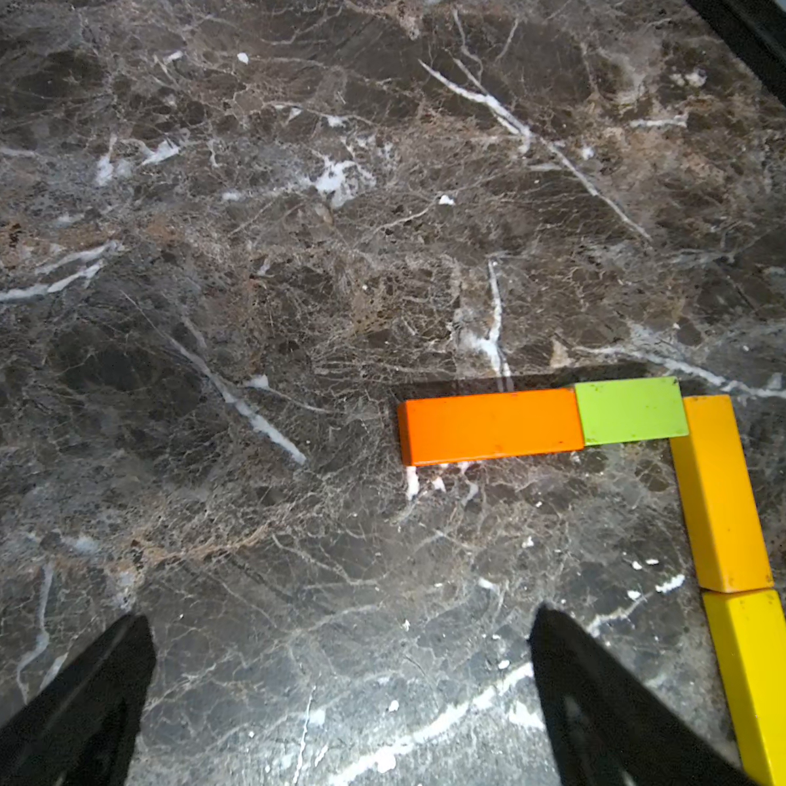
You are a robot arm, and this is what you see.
Cam view up-or-down from the tool axis for the pale yellow-green bar @ (780, 754): down
sensor-to-pale yellow-green bar @ (780, 754) distance: 20.1 cm
TCP to the shorter green block along tool axis: 13.1 cm
fingertip distance (the orange bar @ (452, 430)): 12.9 cm
